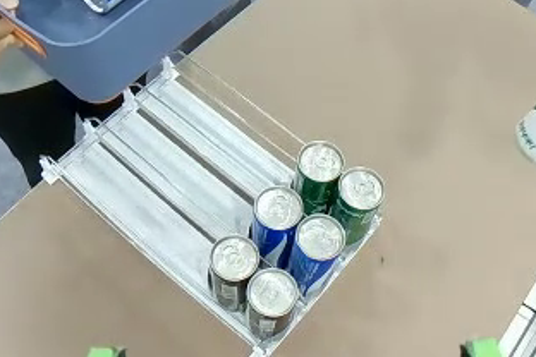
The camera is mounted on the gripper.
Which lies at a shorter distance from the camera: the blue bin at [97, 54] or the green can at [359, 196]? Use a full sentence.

When the blue bin at [97, 54] and the green can at [359, 196] are compared by distance to the camera, the closer is the blue bin.

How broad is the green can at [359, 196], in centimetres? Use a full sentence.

The real width of the green can at [359, 196] is roughly 4.5 cm.

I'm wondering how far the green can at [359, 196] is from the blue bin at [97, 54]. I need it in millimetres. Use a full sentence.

The segment joining the blue bin at [97, 54] and the green can at [359, 196] has a length of 310 mm.

